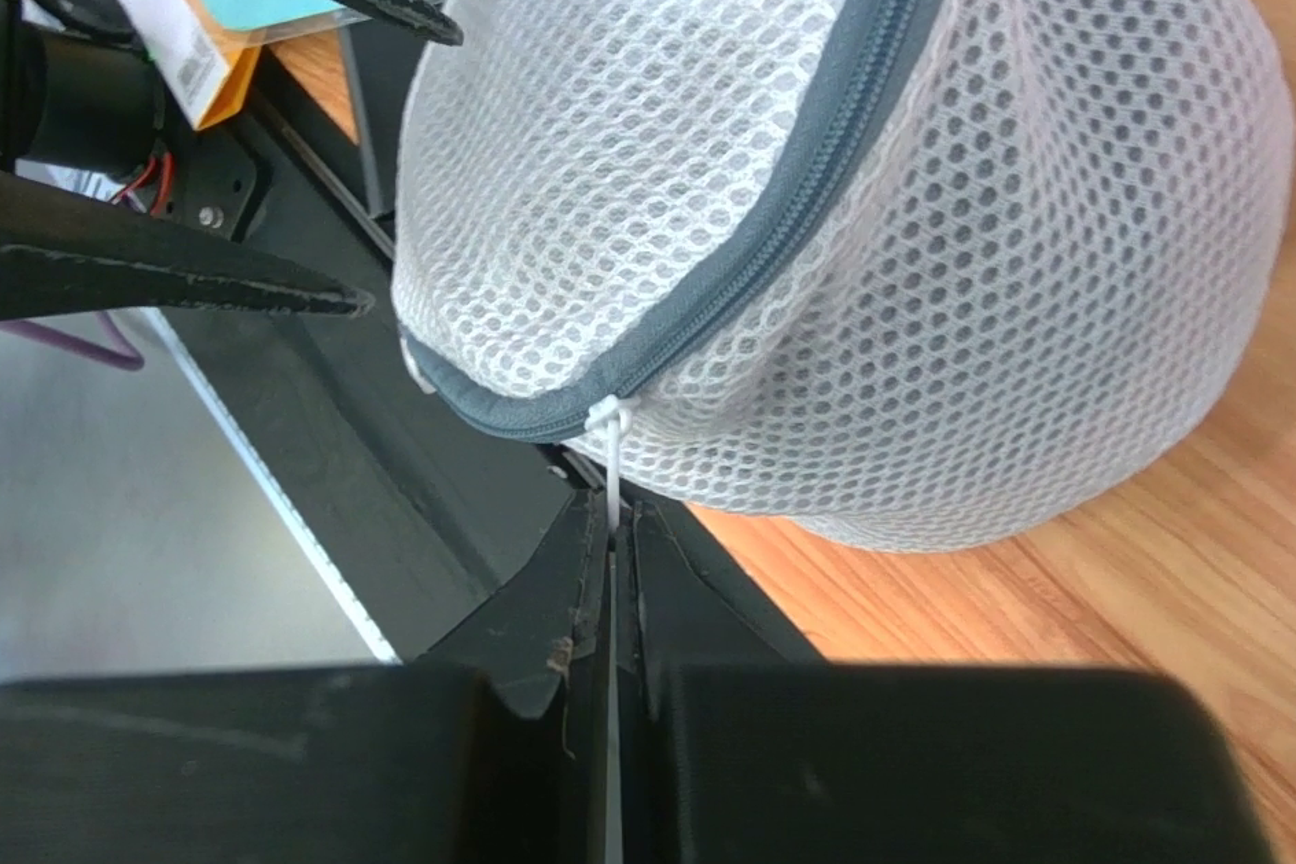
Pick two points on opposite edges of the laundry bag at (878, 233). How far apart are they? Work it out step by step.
Actual size ~ 16.1 cm
Endpoints: (398, 233), (1281, 233)
Apparent size = 1281 - 398 = 883 px
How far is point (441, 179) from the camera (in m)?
0.165
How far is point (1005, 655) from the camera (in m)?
0.243
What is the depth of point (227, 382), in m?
0.428
